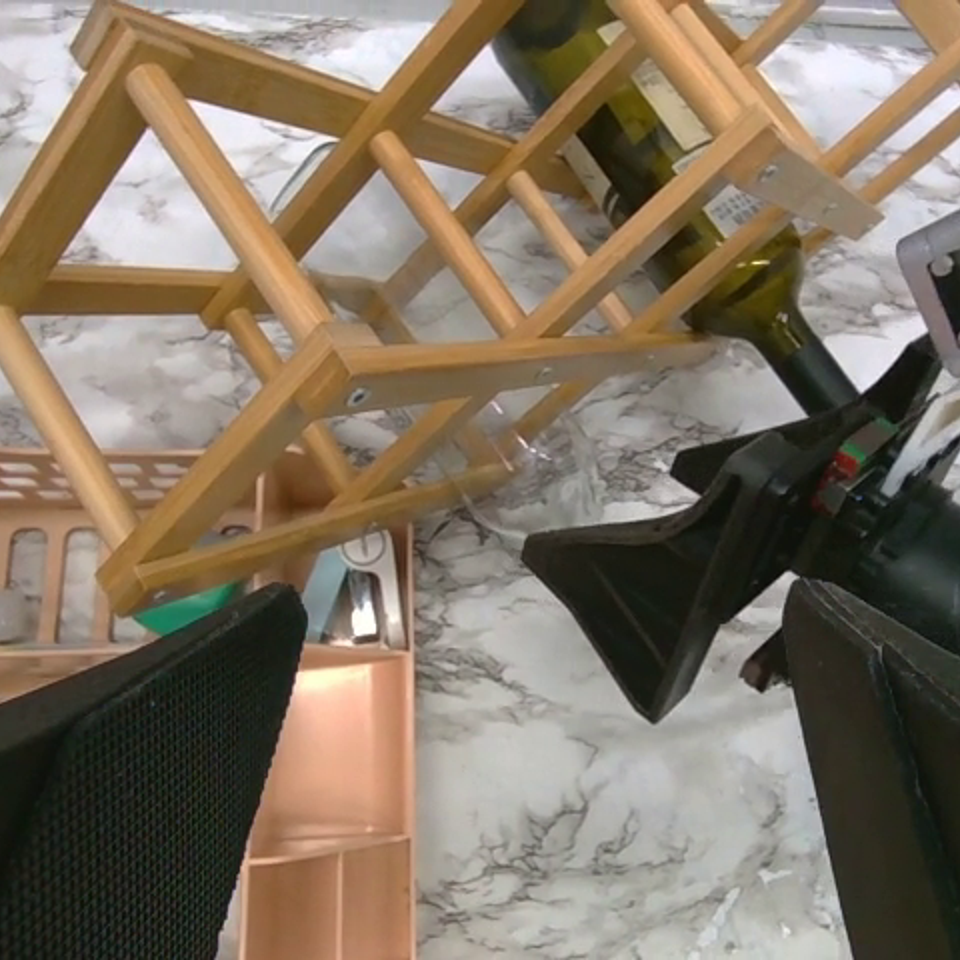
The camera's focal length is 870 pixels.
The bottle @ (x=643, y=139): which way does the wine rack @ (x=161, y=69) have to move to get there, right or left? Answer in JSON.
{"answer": "right"}
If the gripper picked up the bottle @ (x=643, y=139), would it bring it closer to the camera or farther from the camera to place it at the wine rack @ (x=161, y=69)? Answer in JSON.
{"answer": "closer"}
